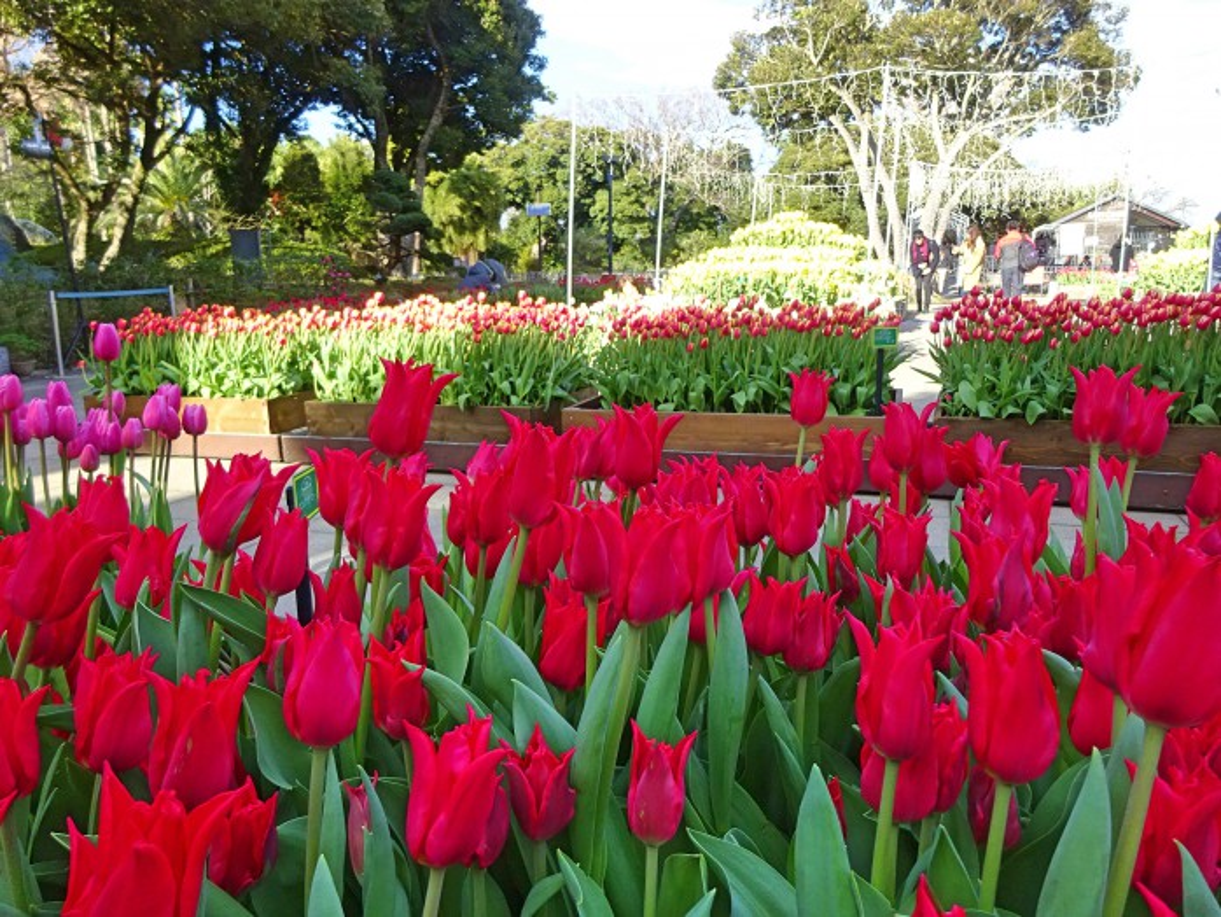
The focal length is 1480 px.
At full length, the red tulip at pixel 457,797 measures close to eight centimetres.
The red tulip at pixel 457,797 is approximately five centimetres in width.
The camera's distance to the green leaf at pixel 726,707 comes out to eighty centimetres.
